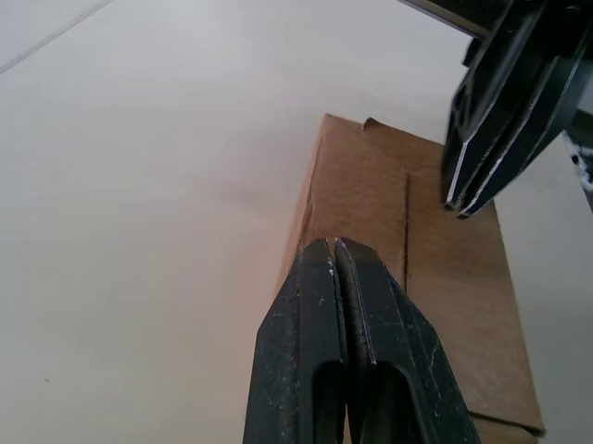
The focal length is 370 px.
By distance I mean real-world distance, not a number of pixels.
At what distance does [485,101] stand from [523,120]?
0.046 feet

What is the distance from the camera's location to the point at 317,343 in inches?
2.33

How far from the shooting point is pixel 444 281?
106 mm

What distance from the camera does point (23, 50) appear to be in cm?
25.7

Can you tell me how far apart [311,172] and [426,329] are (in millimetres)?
76

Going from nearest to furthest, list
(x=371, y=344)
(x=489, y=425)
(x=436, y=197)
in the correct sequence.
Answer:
(x=371, y=344) < (x=489, y=425) < (x=436, y=197)

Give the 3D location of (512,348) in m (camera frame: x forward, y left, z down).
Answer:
(0.098, -0.058, 0.035)

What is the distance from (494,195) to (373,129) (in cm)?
5.3

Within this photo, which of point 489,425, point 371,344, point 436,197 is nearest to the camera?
point 371,344

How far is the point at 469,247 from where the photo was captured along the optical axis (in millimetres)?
115

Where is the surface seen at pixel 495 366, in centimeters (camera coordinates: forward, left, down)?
(9.3, -5.1, 3.8)

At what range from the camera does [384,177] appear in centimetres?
12.3

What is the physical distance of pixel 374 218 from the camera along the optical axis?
112mm

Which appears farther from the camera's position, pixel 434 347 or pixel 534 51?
pixel 534 51

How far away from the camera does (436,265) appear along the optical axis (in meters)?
0.109

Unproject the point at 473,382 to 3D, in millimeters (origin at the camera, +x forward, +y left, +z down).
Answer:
(90, -44, 41)

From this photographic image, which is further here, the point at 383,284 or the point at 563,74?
the point at 563,74

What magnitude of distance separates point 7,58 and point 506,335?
1.081 ft

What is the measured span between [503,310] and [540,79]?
2.58 inches

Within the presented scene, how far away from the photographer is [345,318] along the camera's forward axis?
0.067m

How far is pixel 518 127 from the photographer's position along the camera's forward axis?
0.325ft

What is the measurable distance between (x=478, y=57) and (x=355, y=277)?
3.68 inches

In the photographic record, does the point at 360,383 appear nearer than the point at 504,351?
Yes
